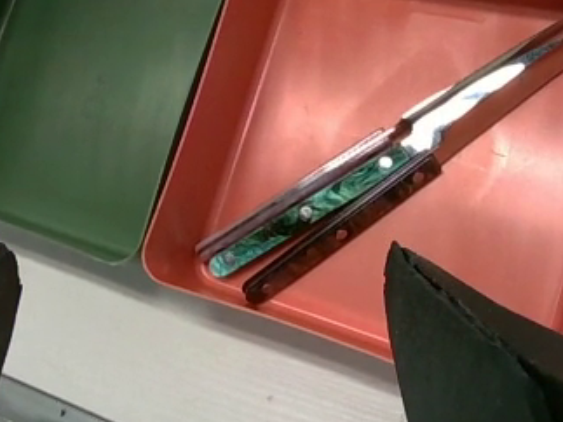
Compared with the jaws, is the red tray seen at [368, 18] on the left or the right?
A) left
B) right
B
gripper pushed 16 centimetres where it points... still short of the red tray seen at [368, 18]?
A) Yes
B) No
A
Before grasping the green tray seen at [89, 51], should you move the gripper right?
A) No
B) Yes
A
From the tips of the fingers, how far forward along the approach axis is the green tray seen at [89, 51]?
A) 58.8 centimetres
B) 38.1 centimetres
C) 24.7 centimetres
C
